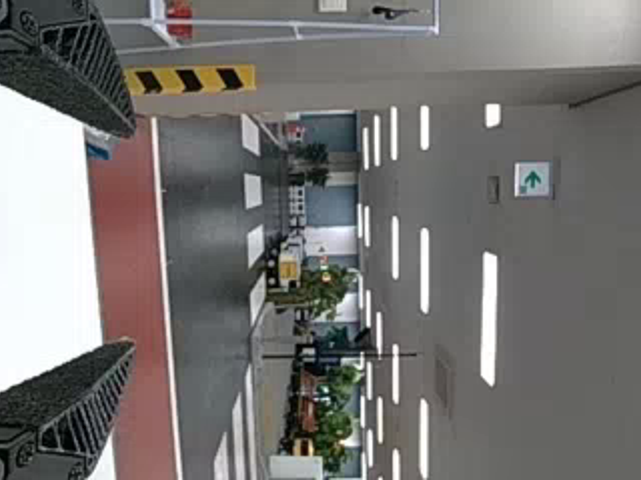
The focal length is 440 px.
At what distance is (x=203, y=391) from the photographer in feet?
12.987

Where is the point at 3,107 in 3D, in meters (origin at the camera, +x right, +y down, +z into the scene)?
(-0.274, -0.115, 0.360)

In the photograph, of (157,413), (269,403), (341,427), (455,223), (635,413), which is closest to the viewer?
(635,413)

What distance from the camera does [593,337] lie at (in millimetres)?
2644

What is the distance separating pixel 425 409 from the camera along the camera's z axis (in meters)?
6.782

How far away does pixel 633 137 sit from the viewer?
2.270 metres

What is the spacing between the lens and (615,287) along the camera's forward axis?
2445 millimetres

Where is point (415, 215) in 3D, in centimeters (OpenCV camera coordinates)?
(156.6, -41.5, 724.8)

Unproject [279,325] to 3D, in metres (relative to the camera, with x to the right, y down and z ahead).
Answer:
(-0.904, 1.858, 9.463)

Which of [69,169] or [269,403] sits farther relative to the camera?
[269,403]

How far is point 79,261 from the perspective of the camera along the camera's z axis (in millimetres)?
469

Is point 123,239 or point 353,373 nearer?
point 123,239

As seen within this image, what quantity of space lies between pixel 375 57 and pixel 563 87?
107.0cm

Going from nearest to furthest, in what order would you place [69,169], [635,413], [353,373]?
[69,169] → [635,413] → [353,373]

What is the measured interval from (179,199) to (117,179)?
1.089 metres

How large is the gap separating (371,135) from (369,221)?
7.189 ft

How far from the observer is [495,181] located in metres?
3.970

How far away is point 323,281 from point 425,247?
3409 millimetres

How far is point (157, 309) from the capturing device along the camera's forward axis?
289.5 centimetres

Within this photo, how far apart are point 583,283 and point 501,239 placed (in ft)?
3.998

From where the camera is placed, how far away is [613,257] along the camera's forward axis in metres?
2.449

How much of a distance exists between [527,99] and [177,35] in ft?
6.417
